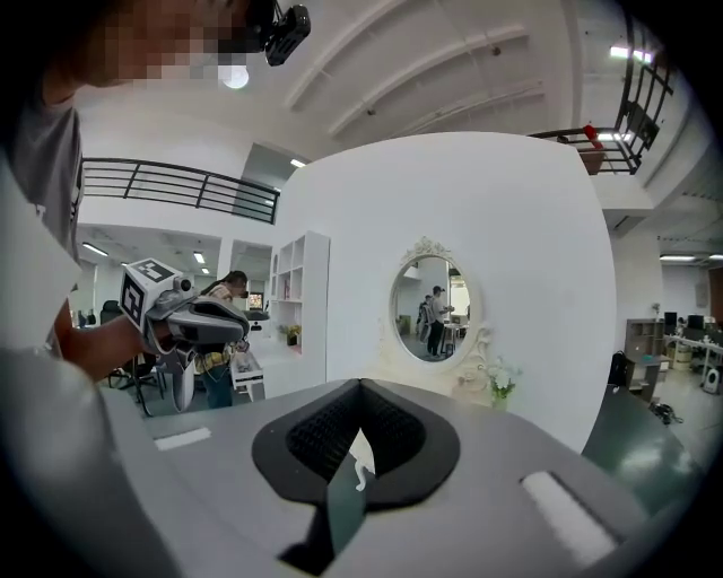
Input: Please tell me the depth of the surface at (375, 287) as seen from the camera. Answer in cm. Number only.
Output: 119.1
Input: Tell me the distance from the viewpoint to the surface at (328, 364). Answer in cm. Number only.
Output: 155.9
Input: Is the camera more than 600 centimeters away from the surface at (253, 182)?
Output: No.
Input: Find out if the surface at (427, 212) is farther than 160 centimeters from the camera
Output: No.
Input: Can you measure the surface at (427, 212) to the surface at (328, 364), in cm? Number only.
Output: 151.9
